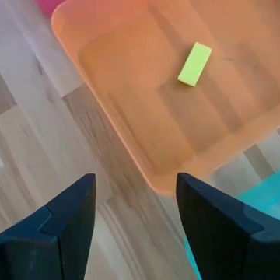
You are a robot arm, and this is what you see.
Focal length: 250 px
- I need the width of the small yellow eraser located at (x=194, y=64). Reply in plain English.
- The true width of the small yellow eraser located at (x=194, y=64) is 2.2cm.
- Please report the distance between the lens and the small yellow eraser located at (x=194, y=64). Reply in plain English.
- The small yellow eraser located at (x=194, y=64) has a depth from the camera of 26.7cm.
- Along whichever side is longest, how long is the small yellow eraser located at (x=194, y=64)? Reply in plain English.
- In real life, the small yellow eraser located at (x=194, y=64) is about 4.8cm long.
